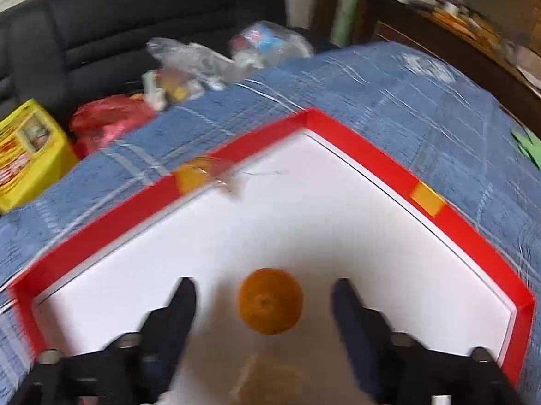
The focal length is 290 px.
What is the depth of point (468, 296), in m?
0.166
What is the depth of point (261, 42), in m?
0.735
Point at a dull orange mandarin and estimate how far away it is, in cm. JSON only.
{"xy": [269, 298], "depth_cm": 12.4}
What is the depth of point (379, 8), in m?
0.768
